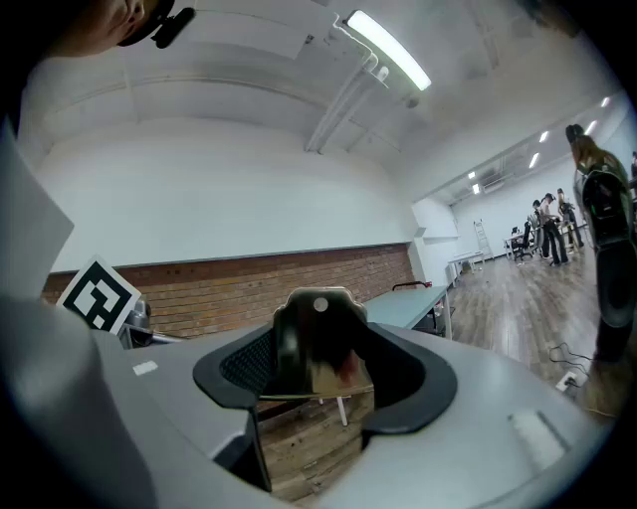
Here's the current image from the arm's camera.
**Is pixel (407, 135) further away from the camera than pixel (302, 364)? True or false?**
True

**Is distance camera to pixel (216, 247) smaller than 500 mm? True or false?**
False

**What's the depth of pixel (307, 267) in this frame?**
The camera is 1415 mm from pixel (307, 267).

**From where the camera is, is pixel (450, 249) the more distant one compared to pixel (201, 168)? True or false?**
True

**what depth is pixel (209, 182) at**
Roughly 1021 mm.

